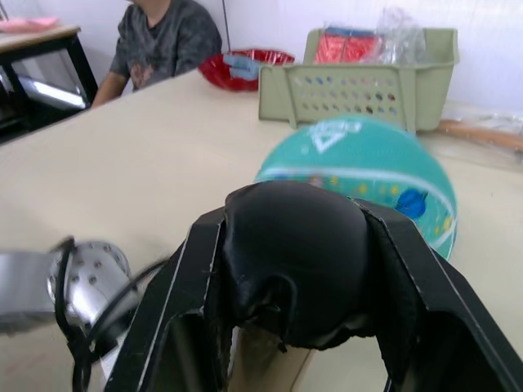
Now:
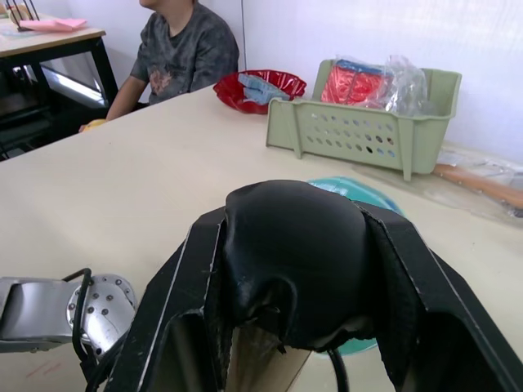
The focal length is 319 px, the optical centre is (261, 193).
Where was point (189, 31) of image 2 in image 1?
[168, 19]
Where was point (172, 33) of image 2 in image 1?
[151, 24]
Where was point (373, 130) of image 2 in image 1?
[372, 87]
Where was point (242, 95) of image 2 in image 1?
[228, 75]
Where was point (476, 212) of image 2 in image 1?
[489, 163]
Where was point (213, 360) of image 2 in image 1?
on the gripper
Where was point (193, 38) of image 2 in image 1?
[173, 26]
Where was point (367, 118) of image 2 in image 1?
[365, 74]
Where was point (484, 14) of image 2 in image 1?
out of view
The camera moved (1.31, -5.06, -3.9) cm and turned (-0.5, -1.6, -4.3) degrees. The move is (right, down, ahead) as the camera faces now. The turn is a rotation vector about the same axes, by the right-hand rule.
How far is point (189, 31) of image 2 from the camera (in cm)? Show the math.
Same point in image 1: (168, 19)
Lens distortion: small
Without the rotation = (168, 19) rotated by (0.5, 1.6, 4.3) degrees = (190, 10)
Parallax in y = 10 - 31 = -21 px
Pixels from centre = 10 - 193 = -183 px
Depth = (focal length * move down - pixels from centre * move ahead) / parallax = (319 * (-5.06) - (-183) * (-3.9)) / (-21) = (-1614.14 - 713.7) / (-21) = -2327.84 / (-21) = 110.8 cm
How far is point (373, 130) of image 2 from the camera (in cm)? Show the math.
Same point in image 1: (372, 87)
Lens distortion: small
Without the rotation = (372, 87) rotated by (0.5, 1.6, 4.3) degrees = (390, 92)
Parallax in y = 92 - 130 = -38 px
Pixels from centre = 92 - 193 = -101 px
Depth = (focal length * move down - pixels from centre * move ahead) / parallax = (319 * (-5.06) - (-101) * (-3.9)) / (-38) = (-1614.14 - 393.9) / (-38) = -2008.04 / (-38) = 52.8 cm
